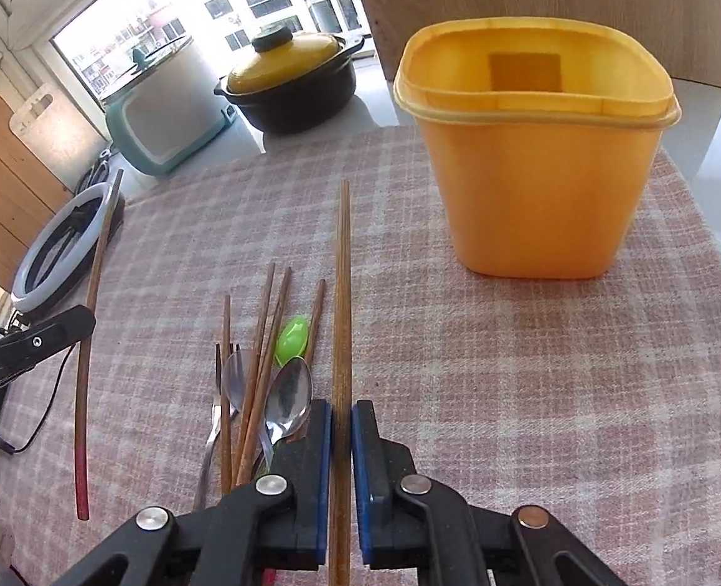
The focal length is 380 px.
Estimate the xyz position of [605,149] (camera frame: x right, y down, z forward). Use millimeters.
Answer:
(108, -63, 135)

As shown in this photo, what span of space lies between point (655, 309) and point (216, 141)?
549mm

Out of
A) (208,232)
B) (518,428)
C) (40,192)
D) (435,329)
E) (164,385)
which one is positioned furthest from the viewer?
(40,192)

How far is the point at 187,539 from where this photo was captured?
5.8cm

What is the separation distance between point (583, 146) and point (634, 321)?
0.133 meters

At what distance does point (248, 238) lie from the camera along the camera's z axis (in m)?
0.345

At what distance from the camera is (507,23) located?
7.26 inches

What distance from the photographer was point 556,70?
199mm

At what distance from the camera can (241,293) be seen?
0.310 metres

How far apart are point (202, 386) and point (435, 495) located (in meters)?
0.242

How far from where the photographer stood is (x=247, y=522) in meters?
0.061

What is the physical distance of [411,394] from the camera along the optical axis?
0.735ft

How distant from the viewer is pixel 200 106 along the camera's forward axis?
0.459 m

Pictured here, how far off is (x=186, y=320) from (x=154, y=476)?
0.453 feet

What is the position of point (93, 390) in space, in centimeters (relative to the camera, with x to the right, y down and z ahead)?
(-26.1, 9.4, 30.0)

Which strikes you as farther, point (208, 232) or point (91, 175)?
point (91, 175)

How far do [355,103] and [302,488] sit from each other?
461 millimetres

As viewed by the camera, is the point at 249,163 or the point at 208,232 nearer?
the point at 208,232

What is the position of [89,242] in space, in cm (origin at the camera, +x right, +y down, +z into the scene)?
(-35.1, -7.1, 40.7)

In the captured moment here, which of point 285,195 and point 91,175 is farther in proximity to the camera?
point 91,175

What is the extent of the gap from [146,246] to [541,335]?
1.350 feet

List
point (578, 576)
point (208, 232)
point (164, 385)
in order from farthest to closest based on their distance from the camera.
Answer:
point (208, 232)
point (164, 385)
point (578, 576)

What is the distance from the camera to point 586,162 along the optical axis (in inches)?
5.68
